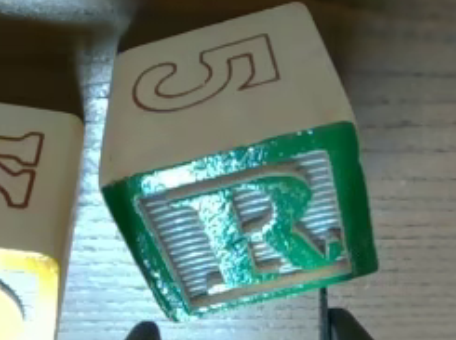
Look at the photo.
Side to side, the width of the block at x=229, y=158 is about 30 mm.
